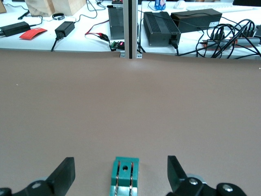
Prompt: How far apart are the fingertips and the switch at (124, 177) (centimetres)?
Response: 9.0

